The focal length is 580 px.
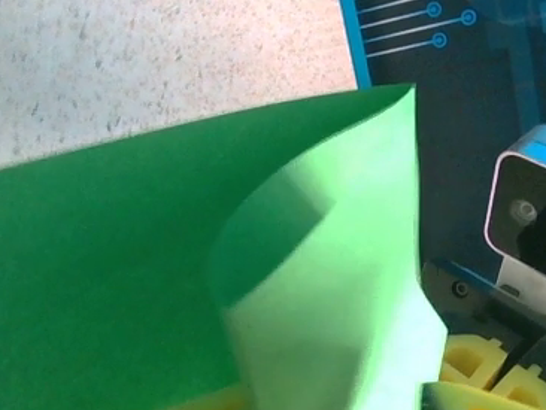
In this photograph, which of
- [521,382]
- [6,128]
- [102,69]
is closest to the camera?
[521,382]

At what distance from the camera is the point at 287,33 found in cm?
54.8

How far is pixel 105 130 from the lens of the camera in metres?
0.349

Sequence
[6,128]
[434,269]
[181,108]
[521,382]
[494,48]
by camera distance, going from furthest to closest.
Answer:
[494,48]
[181,108]
[6,128]
[434,269]
[521,382]

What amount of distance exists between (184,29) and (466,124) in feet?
1.371

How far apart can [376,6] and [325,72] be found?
0.169 m

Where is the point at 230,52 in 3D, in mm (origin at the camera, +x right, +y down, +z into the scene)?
(-33, -120, 465)

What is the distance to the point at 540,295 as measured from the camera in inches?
7.92

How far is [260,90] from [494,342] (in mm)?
356

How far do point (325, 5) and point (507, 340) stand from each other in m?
0.518

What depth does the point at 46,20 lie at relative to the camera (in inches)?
12.66

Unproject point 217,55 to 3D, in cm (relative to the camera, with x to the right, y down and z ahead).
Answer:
(-4.2, -11.4, 44.9)

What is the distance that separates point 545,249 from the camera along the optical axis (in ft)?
0.591

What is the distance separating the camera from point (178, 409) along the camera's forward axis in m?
0.080

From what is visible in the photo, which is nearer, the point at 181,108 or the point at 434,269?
the point at 434,269

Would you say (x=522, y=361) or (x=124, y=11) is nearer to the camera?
(x=522, y=361)

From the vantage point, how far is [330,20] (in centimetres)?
63.5

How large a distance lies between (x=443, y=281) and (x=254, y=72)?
1.068ft

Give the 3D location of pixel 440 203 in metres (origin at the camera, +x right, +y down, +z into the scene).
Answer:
(0.222, -0.002, 0.750)

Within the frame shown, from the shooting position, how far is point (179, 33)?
0.413 m

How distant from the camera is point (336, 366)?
0.090 meters

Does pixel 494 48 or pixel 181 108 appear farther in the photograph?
pixel 494 48

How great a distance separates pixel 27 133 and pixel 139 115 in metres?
0.081
